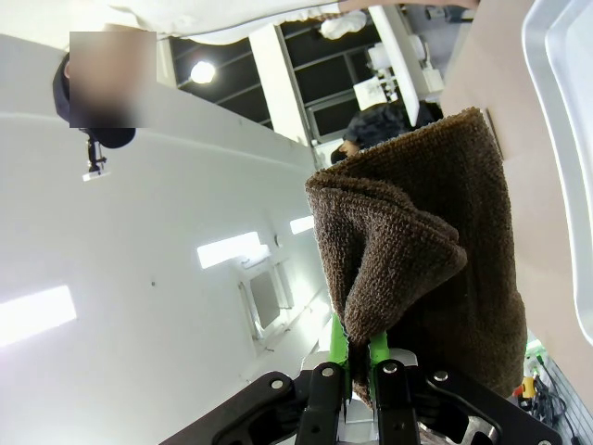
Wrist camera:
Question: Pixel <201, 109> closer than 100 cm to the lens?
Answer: Nope

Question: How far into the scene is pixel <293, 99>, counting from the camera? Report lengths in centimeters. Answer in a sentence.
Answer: From the viewpoint of this photo, pixel <293, 99> is 532 cm away.

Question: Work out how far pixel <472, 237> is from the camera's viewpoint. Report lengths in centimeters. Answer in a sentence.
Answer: Pixel <472, 237> is at a depth of 12 cm.

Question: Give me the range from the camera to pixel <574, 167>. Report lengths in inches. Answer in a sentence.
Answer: Pixel <574, 167> sits 11 in from the camera.

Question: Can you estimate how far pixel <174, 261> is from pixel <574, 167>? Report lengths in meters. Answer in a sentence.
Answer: The distance of pixel <574, 167> from pixel <174, 261> is about 2.23 m.

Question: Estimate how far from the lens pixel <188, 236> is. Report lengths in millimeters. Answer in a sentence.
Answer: Measured from the camera, pixel <188, 236> is 2402 mm away.

